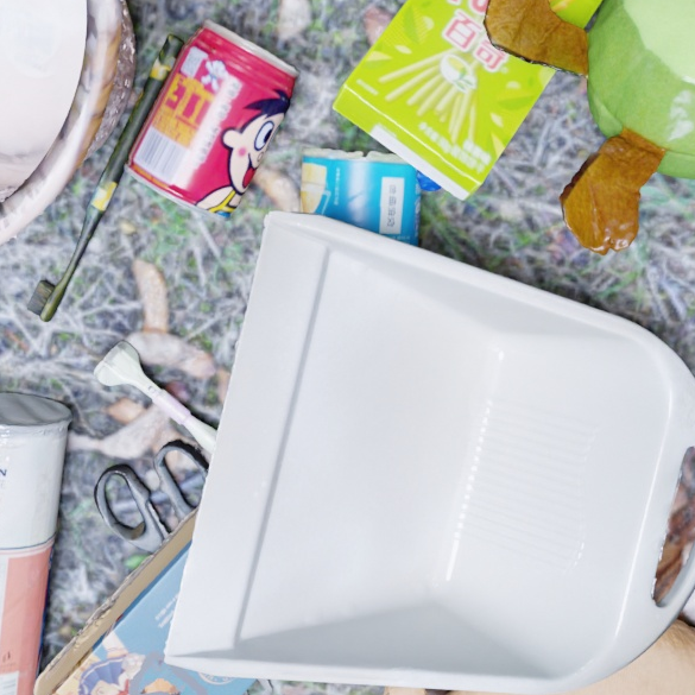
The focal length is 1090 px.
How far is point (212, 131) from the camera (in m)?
0.57
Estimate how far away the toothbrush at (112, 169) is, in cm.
63.8
